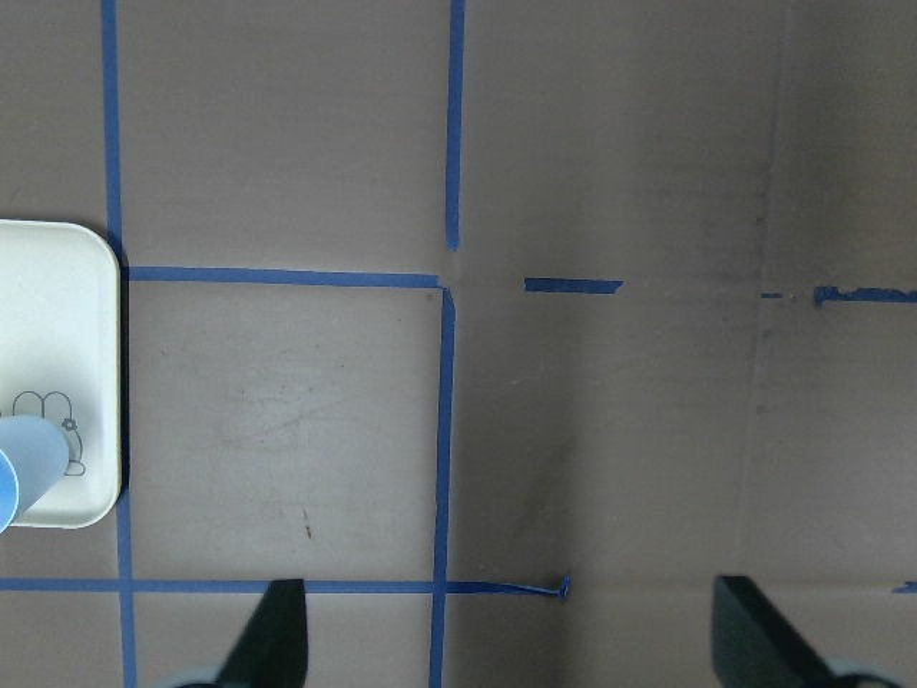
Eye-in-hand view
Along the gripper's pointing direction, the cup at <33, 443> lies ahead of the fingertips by 28 cm.
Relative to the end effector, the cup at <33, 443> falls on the left.
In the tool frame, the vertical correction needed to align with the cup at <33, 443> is 4 cm down.
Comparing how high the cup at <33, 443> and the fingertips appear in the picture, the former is higher.
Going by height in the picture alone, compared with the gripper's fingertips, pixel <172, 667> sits lower.
